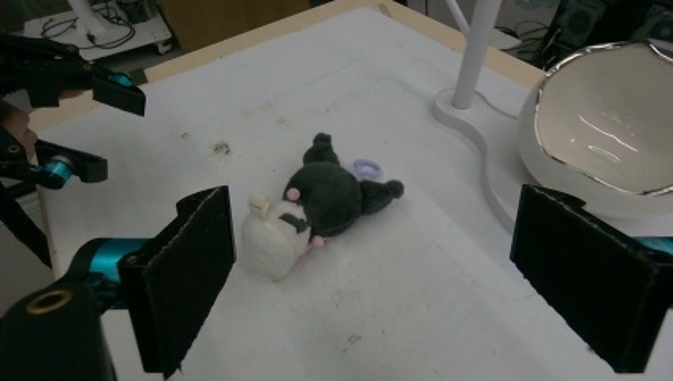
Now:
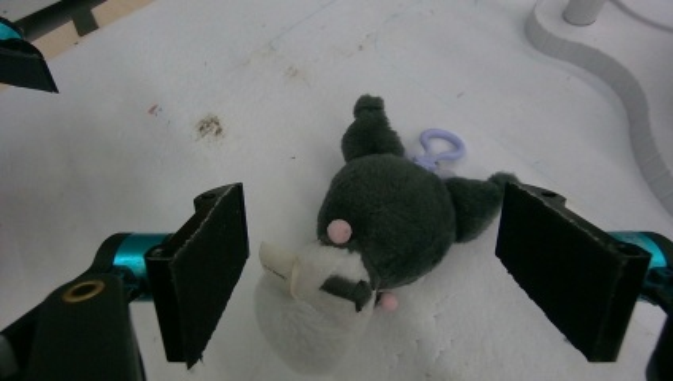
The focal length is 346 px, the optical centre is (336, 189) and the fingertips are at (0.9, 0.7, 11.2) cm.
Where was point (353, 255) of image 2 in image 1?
[298, 206]
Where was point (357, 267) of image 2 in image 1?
[300, 212]
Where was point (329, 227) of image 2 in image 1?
[287, 192]
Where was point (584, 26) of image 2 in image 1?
[463, 109]
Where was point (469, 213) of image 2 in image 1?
[369, 197]
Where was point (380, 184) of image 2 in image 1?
[318, 173]
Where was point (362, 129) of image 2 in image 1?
[316, 150]
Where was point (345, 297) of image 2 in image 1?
[291, 223]
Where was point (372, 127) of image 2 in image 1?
[322, 150]
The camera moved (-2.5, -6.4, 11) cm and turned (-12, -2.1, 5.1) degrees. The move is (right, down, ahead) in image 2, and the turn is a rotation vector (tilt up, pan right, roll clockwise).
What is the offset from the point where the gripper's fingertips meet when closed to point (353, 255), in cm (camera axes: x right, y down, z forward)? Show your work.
In image 1: (298, 206)
Lens distortion: small
Corrected for the turn = (298, 206) rotated by (12, 2.1, -5.1) degrees = (309, 136)
Parallax in y = 136 - 255 = -119 px
Pixels from centre = 136 - 189 = -53 px
Depth = (focal length * move down - pixels from centre * move ahead) / parallax = (346 * (-6.4) - (-53) * 11) / (-119) = (-2214.4 - (-583)) / (-119) = -1631.4 / (-119) = 13.7 cm
Right of the camera = (x - centre x) * depth / focal length = (353 - 336) * 13.7 / 346 = 0.7 cm
Down from the camera = (y - centre y) * depth / focal length = (255 - 189) * 13.7 / 346 = 2.6 cm
Offset = (right, down, depth) - fingertips = (0.7, 2.6, 13.7) - (0.9, 0.7, 11.2) = (-0.2, 1.9, 2.5) cm
If I closed now, would that point be between the fingertips? no
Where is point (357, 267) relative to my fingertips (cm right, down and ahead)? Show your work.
In image 1: (300, 212)
Lens distortion: small
Corrected for the turn = (300, 212) rotated by (12, 2.1, -5.1) degrees = (312, 142)
Parallax in y = 142 - 267 = -125 px
Pixels from centre = 142 - 189 = -47 px
Depth = (focal length * move down - pixels from centre * move ahead) / parallax = (346 * (-6.4) - (-47) * 11) / (-125) = (-2214.4 - (-517)) / (-125) = -1697.4 / (-125) = 13.6 cm
Right of the camera = (x - centre x) * depth / focal length = (357 - 336) * 13.6 / 346 = 0.8 cm
Down from the camera = (y - centre y) * depth / focal length = (267 - 189) * 13.6 / 346 = 3.1 cm
Offset = (right, down, depth) - fingertips = (0.8, 3.1, 13.6) - (0.9, 0.7, 11.2) = (-0.1, 2.4, 2.4) cm
If I closed now, would that point be between the fingertips? no
